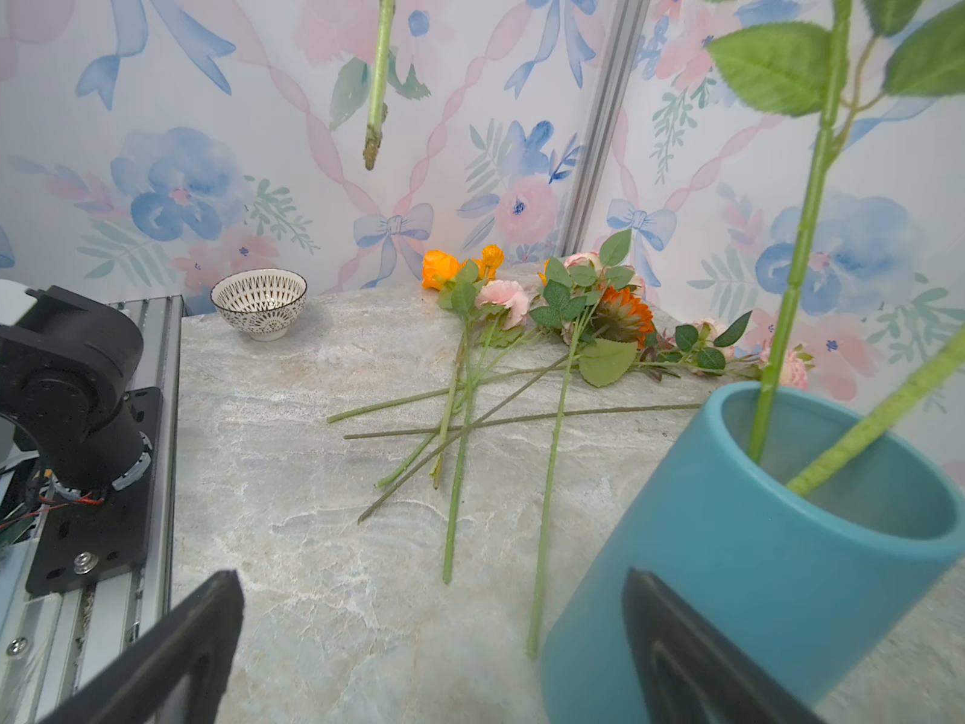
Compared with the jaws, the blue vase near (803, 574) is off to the right.
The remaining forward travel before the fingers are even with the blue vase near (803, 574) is 0.7 inches.
